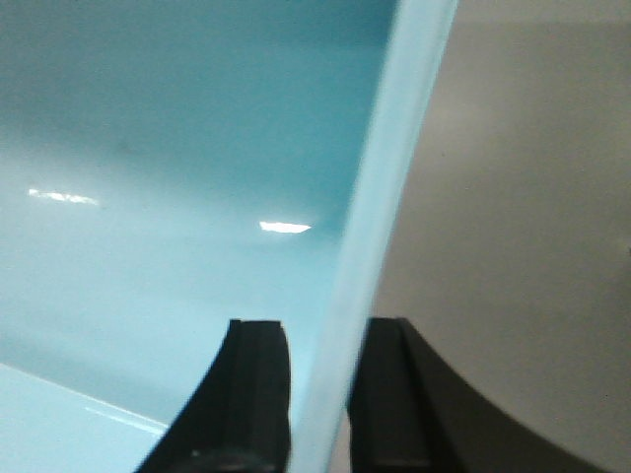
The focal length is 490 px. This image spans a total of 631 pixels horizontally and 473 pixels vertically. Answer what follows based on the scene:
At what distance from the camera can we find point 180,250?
22.9 cm

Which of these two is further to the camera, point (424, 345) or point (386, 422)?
point (424, 345)

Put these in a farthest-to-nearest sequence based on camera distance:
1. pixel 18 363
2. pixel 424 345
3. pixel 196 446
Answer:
1. pixel 18 363
2. pixel 424 345
3. pixel 196 446

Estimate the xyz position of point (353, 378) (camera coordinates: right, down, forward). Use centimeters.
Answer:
(0.7, 3.0, 9.3)

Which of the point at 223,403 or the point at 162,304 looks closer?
the point at 223,403

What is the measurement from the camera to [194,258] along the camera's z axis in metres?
0.23

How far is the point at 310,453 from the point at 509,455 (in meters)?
0.04

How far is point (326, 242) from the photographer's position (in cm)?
23.8

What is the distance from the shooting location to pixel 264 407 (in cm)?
7.9

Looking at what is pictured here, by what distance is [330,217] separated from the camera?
0.24m

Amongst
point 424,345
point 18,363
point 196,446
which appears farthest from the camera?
point 18,363

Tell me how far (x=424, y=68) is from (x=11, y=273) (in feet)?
0.67

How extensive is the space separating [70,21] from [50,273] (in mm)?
109

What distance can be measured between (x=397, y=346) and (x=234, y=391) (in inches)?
1.38

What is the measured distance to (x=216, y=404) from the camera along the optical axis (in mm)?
80

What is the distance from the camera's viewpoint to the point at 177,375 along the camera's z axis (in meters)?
0.23

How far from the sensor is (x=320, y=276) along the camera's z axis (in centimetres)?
23.6

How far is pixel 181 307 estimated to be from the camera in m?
0.23

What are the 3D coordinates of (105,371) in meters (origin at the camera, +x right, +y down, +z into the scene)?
(-0.094, 0.068, 0.219)

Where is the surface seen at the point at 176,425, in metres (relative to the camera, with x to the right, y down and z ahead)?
(-0.021, 0.032, 0.075)

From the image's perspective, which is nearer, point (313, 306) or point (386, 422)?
point (386, 422)

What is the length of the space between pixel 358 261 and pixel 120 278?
138 millimetres

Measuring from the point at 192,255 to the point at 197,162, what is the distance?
0.04m
